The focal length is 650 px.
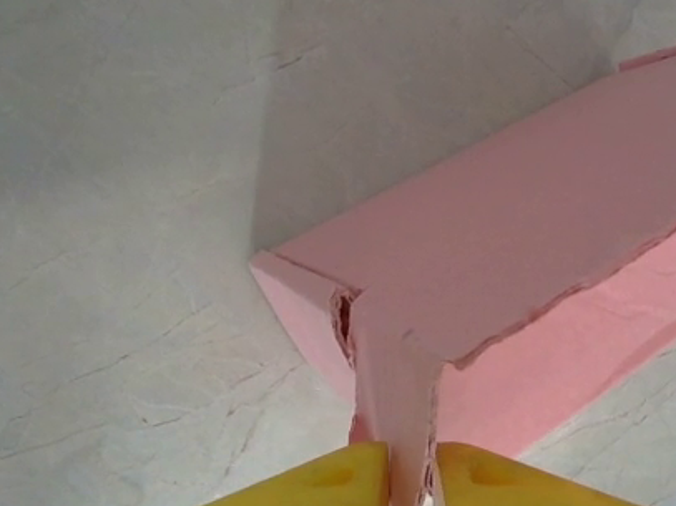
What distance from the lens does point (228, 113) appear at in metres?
0.20

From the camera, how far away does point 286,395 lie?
0.21 meters

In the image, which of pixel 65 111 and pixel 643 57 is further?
pixel 643 57

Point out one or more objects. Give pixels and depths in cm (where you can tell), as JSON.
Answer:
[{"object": "paper box", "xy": [580, 214]}, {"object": "worktop", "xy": [83, 163], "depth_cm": 19.4}]

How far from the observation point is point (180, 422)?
203mm

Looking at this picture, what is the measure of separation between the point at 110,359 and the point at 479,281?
0.13 meters

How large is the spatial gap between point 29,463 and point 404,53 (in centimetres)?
16.8

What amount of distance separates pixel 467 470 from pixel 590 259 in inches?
1.58

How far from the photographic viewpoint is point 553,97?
0.762ft

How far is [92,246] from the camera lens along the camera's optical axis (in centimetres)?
19.5

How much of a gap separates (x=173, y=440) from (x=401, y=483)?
0.12m

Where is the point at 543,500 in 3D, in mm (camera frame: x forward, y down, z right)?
(71, 27, 23)

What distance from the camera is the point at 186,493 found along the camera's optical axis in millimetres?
204

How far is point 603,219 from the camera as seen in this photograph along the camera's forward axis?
11.0 centimetres

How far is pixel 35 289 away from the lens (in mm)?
192

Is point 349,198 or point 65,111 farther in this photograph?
point 349,198

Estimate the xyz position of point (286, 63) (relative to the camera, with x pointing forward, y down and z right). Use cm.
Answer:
(20.7, -6.0, -1.6)

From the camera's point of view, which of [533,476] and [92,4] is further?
[92,4]
